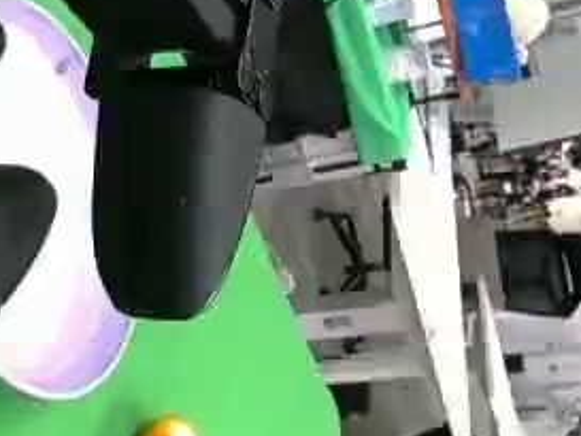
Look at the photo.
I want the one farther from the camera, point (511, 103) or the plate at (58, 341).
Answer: Point (511, 103)
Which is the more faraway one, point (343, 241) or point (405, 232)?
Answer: Point (343, 241)
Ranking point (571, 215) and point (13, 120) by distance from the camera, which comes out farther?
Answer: Point (571, 215)
